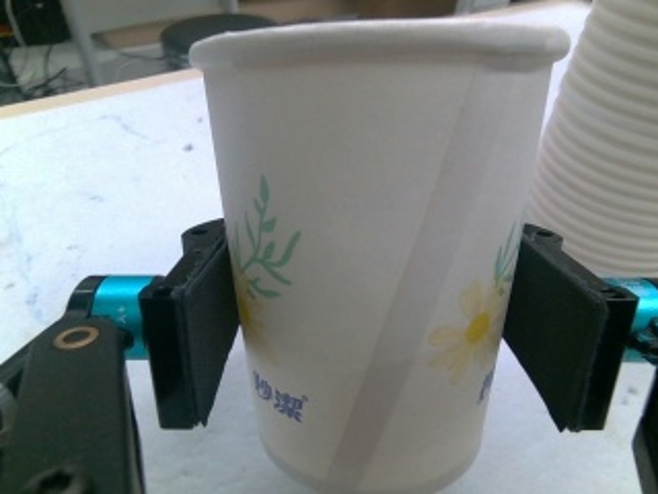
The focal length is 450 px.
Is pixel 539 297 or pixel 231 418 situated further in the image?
pixel 231 418

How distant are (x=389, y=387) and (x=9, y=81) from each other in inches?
62.68

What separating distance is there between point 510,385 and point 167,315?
0.12 meters

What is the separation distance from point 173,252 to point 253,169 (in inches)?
5.03

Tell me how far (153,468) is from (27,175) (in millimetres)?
173

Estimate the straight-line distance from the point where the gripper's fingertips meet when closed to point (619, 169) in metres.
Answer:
0.11

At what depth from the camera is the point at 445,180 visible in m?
0.06

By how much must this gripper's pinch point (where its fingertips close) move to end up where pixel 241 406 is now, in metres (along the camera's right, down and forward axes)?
(-0.036, 0.041, 0.021)

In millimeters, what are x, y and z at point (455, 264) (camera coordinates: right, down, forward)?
(20, 3, 69)

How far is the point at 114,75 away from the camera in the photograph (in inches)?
73.21

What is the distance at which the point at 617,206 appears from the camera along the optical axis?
16.5 cm

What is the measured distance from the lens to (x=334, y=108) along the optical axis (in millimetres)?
60

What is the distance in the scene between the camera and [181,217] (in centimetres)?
20.2

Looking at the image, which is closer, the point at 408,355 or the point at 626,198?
the point at 408,355

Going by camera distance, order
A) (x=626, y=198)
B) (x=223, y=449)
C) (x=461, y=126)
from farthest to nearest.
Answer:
(x=626, y=198)
(x=223, y=449)
(x=461, y=126)

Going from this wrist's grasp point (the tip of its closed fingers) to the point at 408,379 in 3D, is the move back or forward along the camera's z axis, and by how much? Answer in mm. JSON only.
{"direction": "back", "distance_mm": 39}

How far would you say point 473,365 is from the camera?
7.9 cm

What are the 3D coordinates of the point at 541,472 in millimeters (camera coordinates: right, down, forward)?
(59, 62, 123)

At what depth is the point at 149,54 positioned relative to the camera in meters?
2.04

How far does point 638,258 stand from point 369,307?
0.512 ft

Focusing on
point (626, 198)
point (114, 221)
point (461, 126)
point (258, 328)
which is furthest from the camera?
point (114, 221)

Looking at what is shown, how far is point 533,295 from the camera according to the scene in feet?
0.28

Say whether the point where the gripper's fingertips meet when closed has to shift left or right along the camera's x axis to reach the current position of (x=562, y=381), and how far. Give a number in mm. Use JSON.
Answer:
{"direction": "right", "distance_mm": 32}

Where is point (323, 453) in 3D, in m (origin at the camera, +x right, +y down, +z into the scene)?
(-0.001, 0.038, 0.082)

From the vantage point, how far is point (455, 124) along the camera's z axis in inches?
2.39
